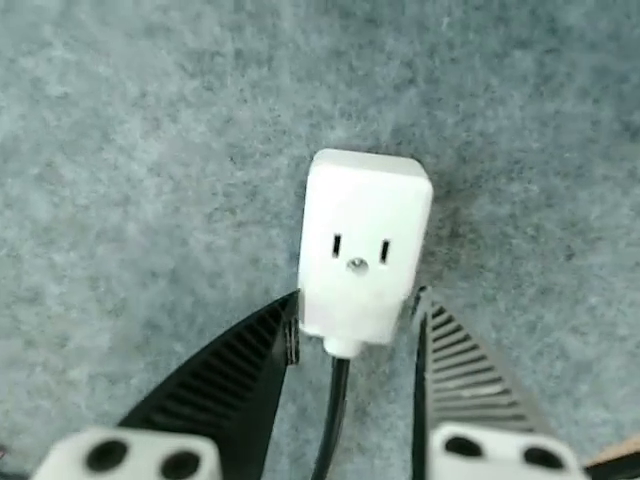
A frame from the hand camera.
Along the camera's viewing axis, the spot at pixel (176, 442) is 0.074 m out.
Along the camera's viewing axis, the spot at pixel (460, 50) is 0.110 m out.
Along the camera's viewing axis, the spot at pixel (618, 44) is 0.108 m out.
Along the camera's viewing axis, the spot at pixel (51, 346) is 0.151 m out.
Along the camera's viewing axis, the spot at pixel (100, 307) is 0.144 m out.
Along the camera's viewing axis, the spot at pixel (538, 451) is 0.072 m out.
In this image, the depth of the spot at pixel (591, 334) is roughly 0.139 m.
